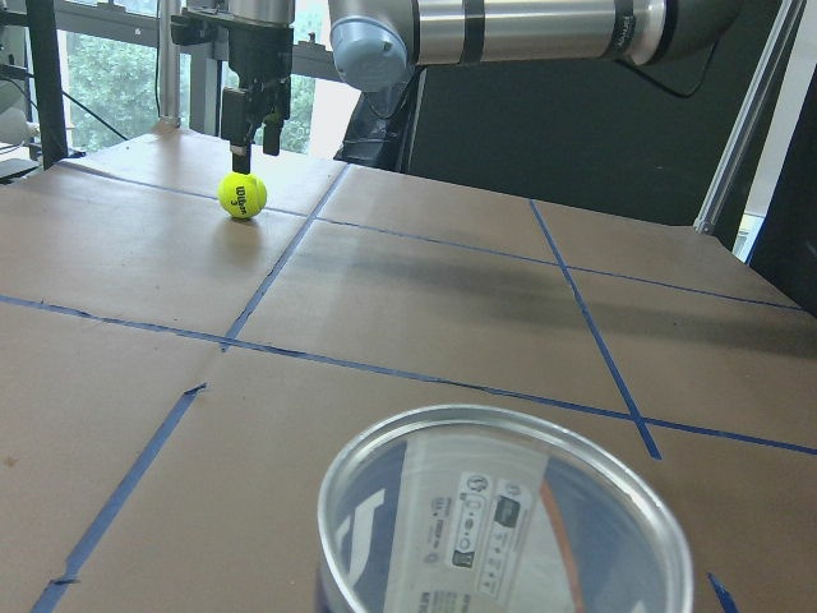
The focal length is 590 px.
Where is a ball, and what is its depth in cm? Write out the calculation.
Position in the image: (243, 192)
Endpoints: (218, 196), (266, 196)
Size in pixels = 266 - 218 = 48 px
Actual size ≈ 6.5 cm
Depth = focal length * actual size / size in pixels = 590 * 6.5 / 48 = 79.9 cm
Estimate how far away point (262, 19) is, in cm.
63.9
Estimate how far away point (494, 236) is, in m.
1.007
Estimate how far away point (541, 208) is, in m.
1.252
